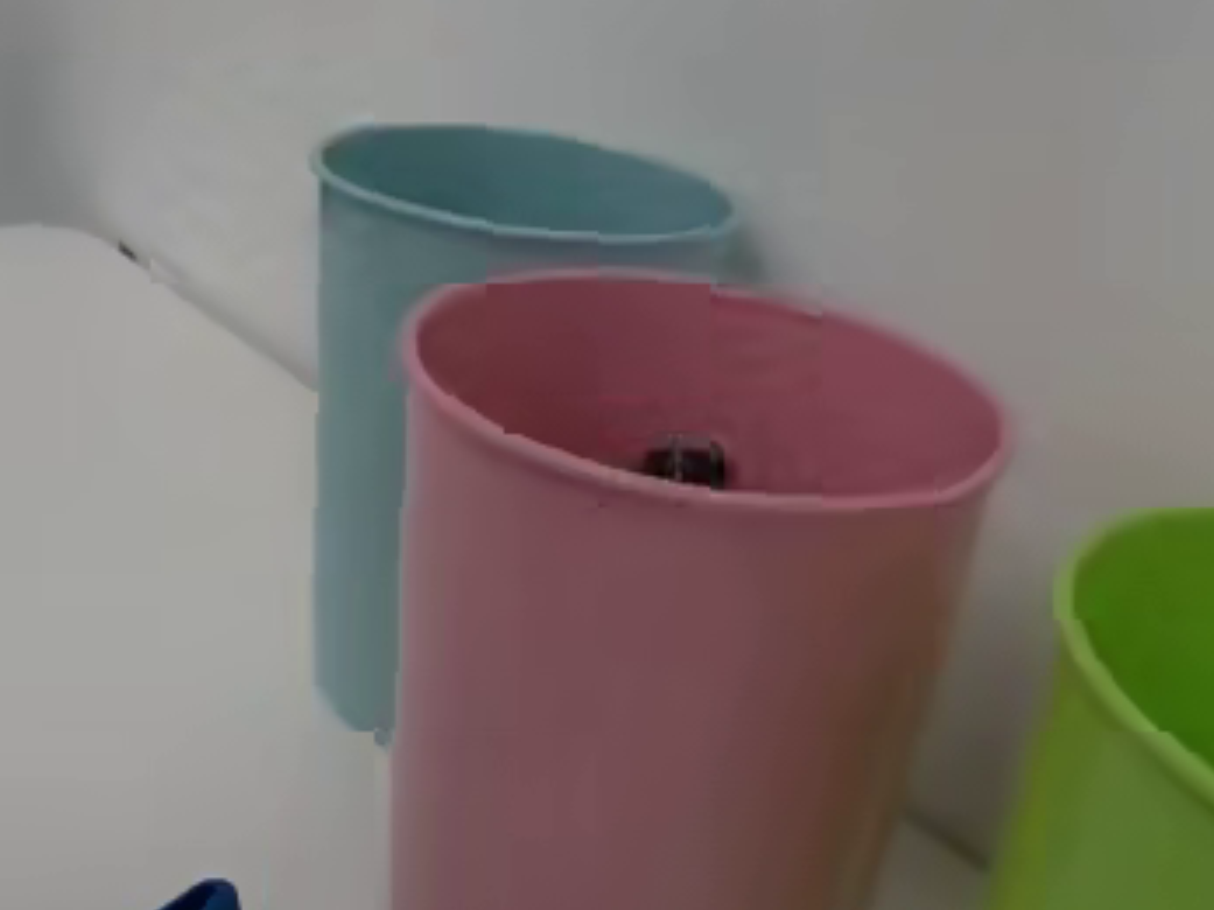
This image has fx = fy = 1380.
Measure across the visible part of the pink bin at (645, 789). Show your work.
Physical size ≈ 14.0 cm
Opposite edges: (401, 715), (919, 733)
Size in pixels = √((919 − 401)² + (733 − 715)²) = 518 px
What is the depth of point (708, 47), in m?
0.567
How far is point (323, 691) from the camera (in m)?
0.590
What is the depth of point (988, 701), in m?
0.546
